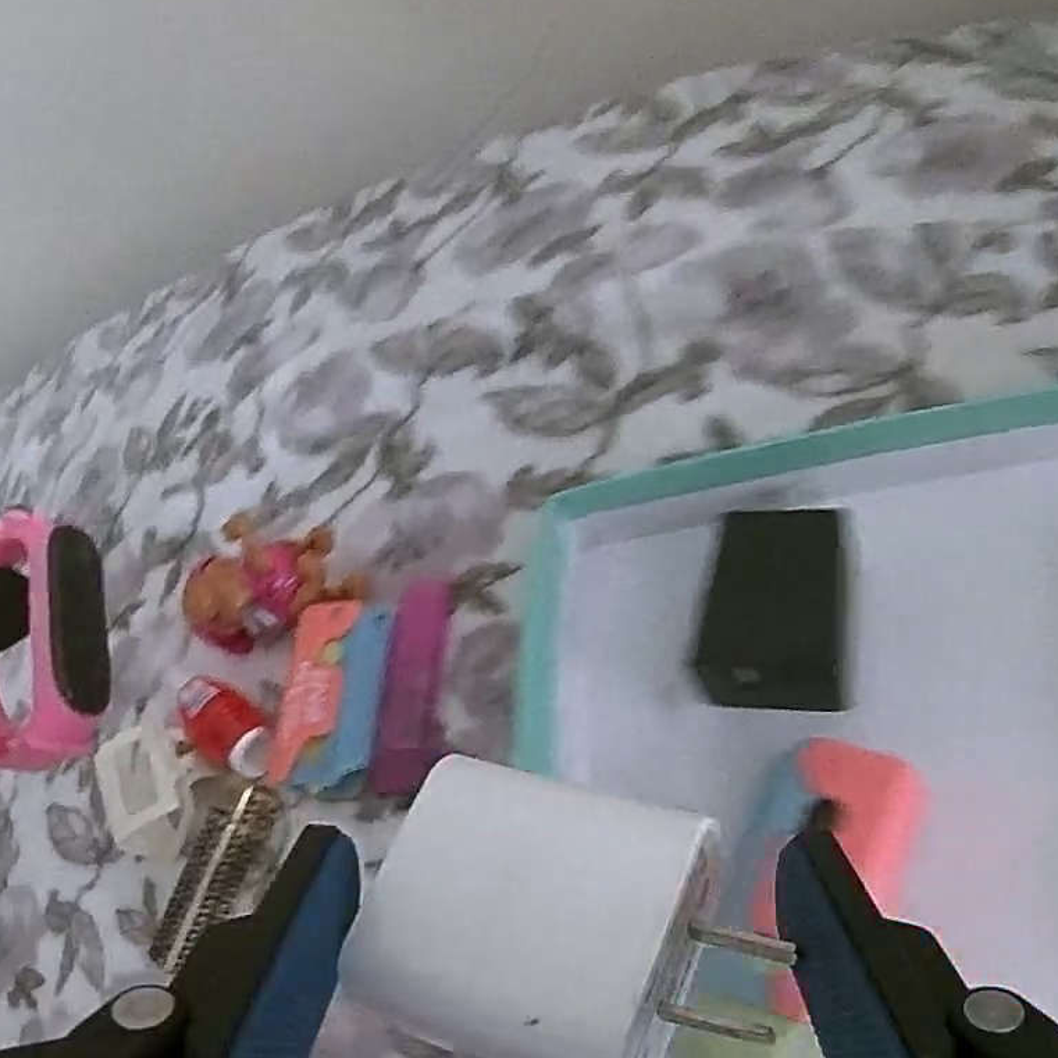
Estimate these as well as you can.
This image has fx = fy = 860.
### To pick up the black box, how wide is it across? (Unit: millimeters) Digits only.
40

### Which object has the greater depth, the black box or the white charger?
black box

